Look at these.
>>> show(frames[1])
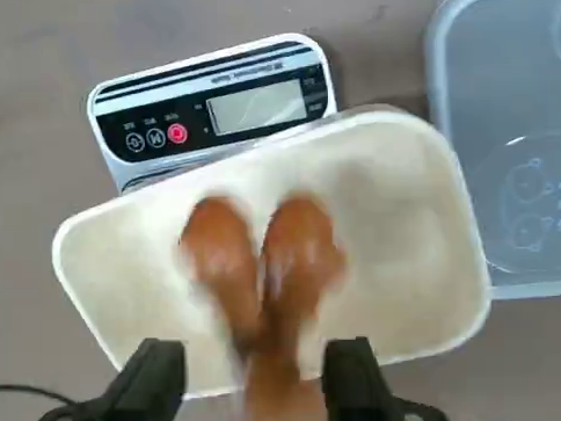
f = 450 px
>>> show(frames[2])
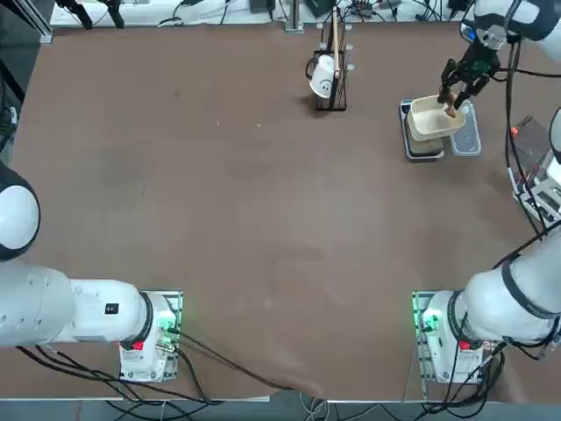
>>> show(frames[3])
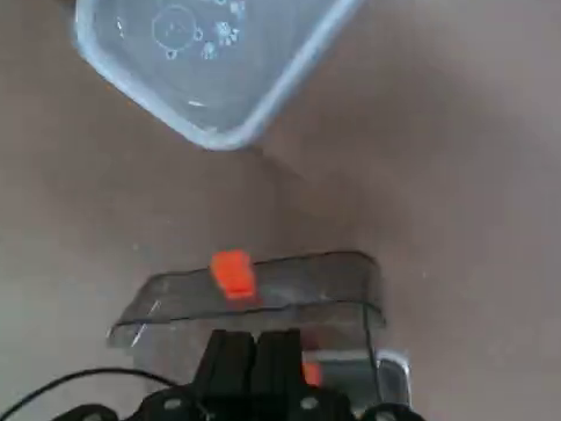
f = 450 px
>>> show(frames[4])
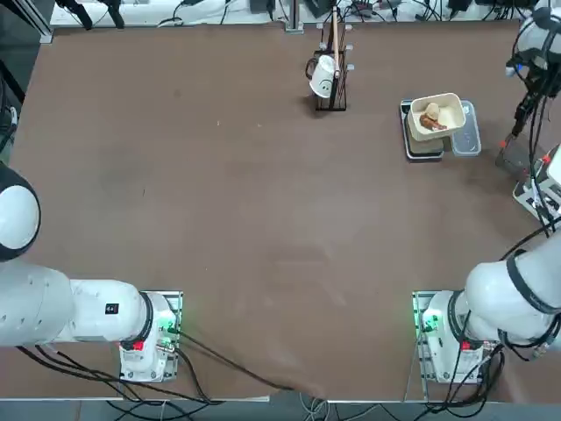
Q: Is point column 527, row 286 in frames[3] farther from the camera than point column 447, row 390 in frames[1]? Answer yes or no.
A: No
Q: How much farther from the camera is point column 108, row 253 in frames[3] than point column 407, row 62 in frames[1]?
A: 0.068m
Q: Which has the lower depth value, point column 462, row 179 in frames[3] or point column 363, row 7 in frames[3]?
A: Point column 363, row 7 in frames[3]
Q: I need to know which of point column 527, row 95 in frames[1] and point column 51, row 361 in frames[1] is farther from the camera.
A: Point column 51, row 361 in frames[1]
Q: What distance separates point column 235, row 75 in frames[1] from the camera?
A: About 0.246m
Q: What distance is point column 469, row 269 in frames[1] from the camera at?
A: About 0.193m
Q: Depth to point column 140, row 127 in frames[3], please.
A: About 0.262m
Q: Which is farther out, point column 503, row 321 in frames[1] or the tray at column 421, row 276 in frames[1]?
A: Point column 503, row 321 in frames[1]
